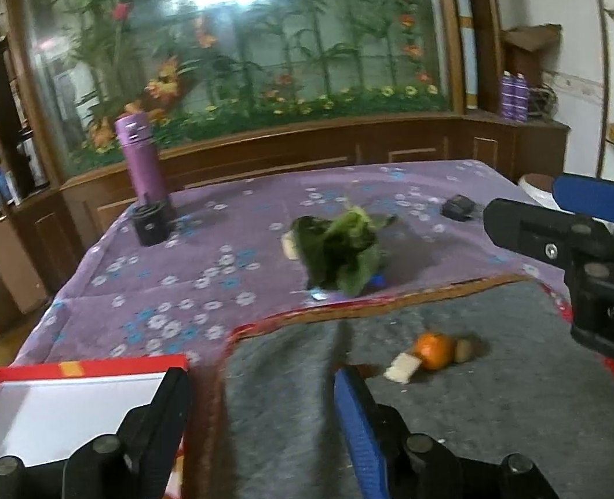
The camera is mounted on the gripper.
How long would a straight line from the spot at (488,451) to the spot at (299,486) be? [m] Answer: approx 0.150m
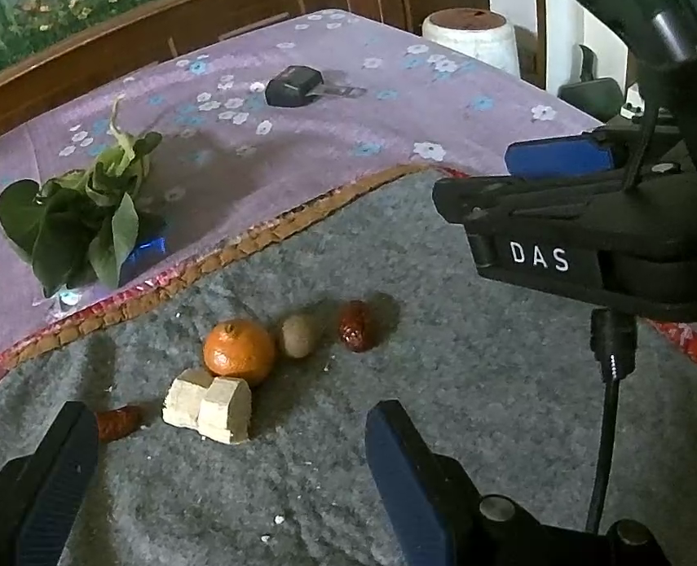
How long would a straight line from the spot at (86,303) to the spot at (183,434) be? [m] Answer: approx 0.138m
